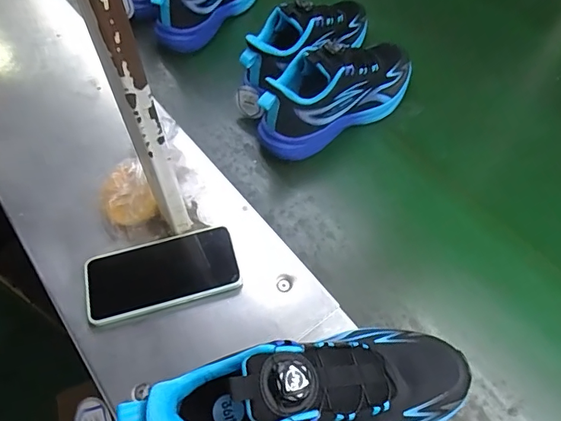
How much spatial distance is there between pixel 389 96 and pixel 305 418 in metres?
0.463

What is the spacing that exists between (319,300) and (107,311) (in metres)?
0.218

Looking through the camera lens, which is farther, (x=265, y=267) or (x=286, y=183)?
(x=286, y=183)

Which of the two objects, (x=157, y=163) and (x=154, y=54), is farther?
(x=154, y=54)

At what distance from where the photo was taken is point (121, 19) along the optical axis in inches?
11.03

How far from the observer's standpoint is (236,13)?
0.763 meters

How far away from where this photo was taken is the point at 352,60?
0.559 metres

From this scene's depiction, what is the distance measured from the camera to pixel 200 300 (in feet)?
1.535

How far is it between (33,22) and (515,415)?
85.1 cm

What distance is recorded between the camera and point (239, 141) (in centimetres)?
61.8

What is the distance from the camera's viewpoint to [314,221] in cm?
54.9

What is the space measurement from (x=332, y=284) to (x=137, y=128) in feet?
0.911

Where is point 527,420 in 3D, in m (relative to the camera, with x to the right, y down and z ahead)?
(0.237, 0.201, 0.426)

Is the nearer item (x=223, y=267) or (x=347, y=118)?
(x=223, y=267)

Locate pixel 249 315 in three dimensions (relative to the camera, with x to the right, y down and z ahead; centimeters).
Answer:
(-3.3, 11.1, 47.1)

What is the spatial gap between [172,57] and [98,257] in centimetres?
36.7

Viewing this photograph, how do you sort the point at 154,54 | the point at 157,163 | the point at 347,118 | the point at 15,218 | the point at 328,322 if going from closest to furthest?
the point at 157,163 < the point at 328,322 < the point at 15,218 < the point at 347,118 < the point at 154,54

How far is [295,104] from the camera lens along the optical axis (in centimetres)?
53.7

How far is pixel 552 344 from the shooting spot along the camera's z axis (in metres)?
0.474

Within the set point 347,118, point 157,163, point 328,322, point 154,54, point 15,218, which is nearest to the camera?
point 157,163

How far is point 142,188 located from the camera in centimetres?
50.0

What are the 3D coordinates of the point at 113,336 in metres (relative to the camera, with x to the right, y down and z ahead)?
(-0.170, 0.128, 0.452)

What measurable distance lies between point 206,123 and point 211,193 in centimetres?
14.1
